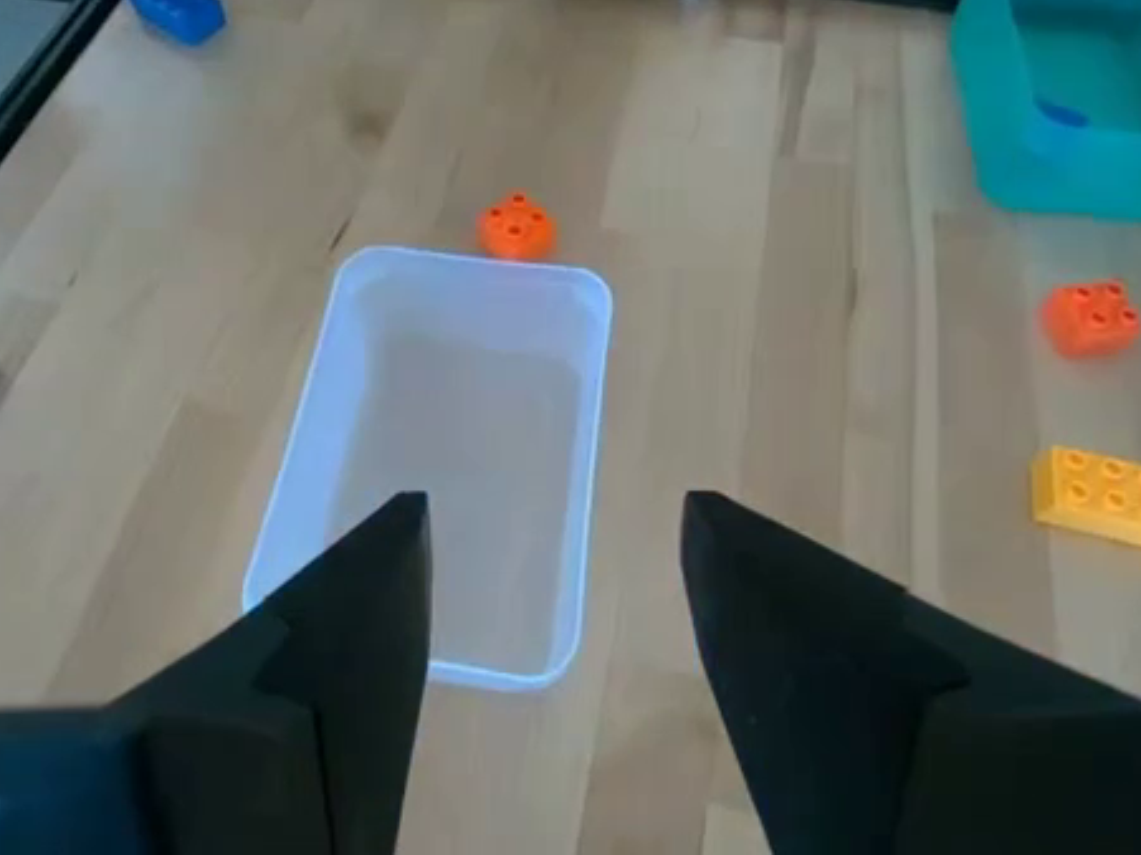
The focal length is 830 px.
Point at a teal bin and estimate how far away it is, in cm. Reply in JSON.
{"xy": [1124, 107], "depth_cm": 51.4}
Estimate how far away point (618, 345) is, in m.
0.440
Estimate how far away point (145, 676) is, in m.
0.360
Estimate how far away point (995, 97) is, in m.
0.473
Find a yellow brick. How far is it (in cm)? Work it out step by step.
Location: (1119, 499)
Opposite edges: (1112, 536), (1130, 460)
Apparent size = sqrt((1130 - 1112)^2 + (536 - 460)^2) = 78 px
True size: about 3.7 cm
Depth = focal length * true size / apparent size = 830 * 3.7 / 78 = 39.4 cm
